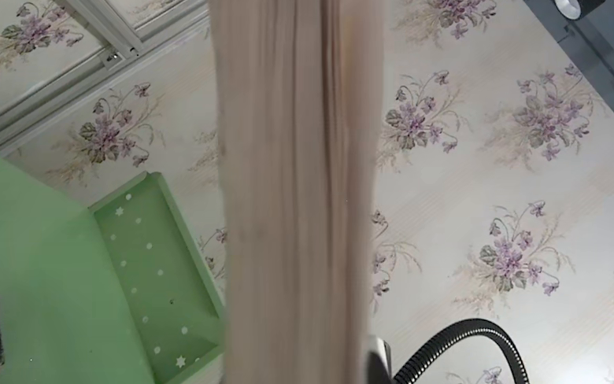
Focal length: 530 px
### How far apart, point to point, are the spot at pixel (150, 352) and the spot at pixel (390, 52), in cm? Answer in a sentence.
Taking depth into account, the spot at pixel (150, 352) and the spot at pixel (390, 52) are 49.8 cm apart.

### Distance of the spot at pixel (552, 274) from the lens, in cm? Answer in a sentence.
The range from the camera to the spot at pixel (552, 274) is 75.6 cm.

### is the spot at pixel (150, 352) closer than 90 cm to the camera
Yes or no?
yes

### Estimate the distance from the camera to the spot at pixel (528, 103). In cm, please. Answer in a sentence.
Seen from the camera, the spot at pixel (528, 103) lies at a depth of 77.7 cm.

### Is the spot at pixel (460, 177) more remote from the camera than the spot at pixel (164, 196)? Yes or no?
yes

